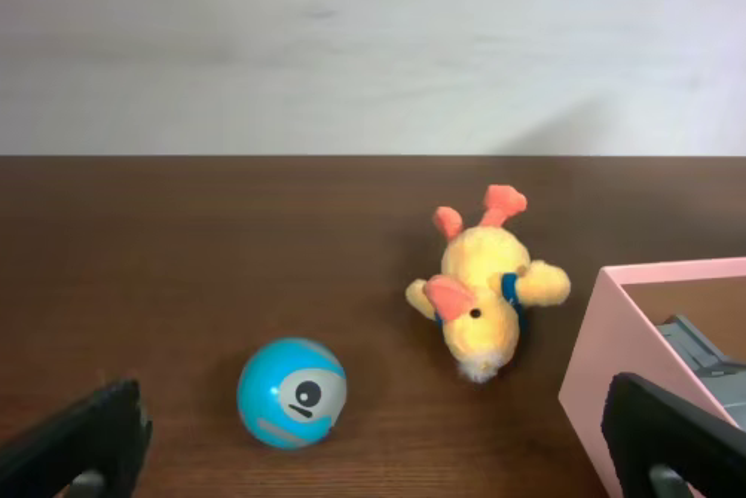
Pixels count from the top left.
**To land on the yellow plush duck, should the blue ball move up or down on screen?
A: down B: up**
B

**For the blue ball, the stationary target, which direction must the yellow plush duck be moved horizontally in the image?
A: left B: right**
A

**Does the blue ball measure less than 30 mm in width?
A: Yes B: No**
B

